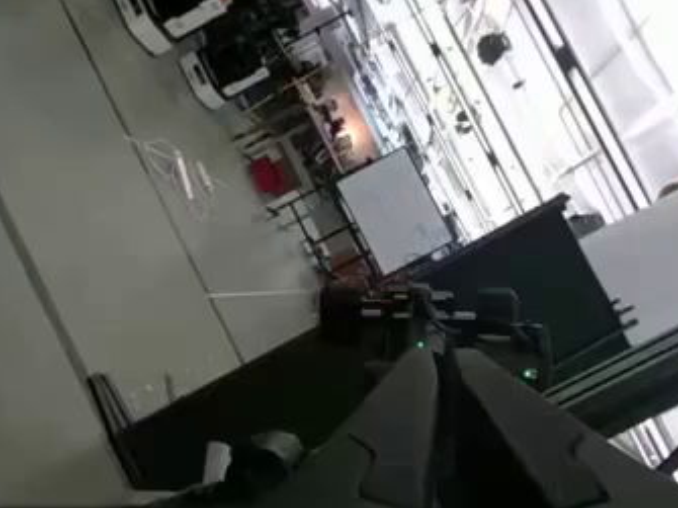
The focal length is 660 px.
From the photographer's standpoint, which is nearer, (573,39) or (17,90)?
(17,90)

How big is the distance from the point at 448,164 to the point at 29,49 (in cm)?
255.9

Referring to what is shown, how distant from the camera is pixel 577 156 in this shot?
413.4 centimetres

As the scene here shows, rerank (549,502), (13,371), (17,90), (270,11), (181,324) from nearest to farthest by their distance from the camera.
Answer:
(549,502), (13,371), (17,90), (181,324), (270,11)

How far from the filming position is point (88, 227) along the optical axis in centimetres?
213.4

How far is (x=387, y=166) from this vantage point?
266.6 cm

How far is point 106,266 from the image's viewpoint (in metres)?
2.119

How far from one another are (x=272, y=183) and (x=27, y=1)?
1.769 metres

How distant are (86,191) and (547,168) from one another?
291.0cm

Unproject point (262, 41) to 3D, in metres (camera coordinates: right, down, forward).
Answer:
(-0.439, -1.237, 3.887)

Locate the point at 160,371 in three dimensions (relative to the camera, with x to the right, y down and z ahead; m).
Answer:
(-0.557, 0.372, 2.104)

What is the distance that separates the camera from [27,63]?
92.01 inches

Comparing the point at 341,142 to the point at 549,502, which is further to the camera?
the point at 341,142

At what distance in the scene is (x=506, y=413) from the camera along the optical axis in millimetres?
78

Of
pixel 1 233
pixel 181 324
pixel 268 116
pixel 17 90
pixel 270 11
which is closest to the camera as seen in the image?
pixel 1 233

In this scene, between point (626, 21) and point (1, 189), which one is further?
point (626, 21)

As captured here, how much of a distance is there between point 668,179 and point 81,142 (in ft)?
9.771

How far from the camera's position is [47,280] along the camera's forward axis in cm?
179.5

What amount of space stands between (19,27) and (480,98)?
2.771 meters

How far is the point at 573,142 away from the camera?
4140 millimetres

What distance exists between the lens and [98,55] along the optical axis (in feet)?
9.604

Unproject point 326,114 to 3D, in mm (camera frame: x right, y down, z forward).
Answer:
(-68, -889, 4225)

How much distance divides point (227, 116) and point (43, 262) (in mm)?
2556
